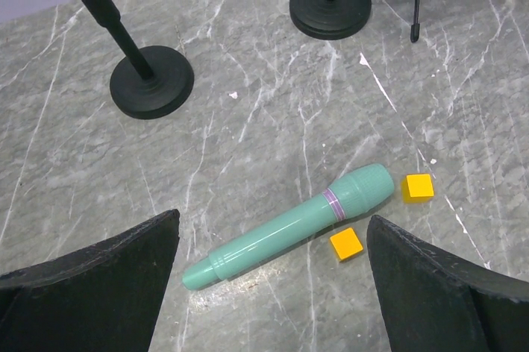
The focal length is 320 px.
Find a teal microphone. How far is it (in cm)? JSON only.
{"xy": [360, 190], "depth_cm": 32.1}
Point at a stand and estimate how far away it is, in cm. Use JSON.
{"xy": [329, 19], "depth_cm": 43.7}
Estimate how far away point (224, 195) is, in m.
0.37
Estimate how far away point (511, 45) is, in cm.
42.3
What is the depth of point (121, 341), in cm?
9.7
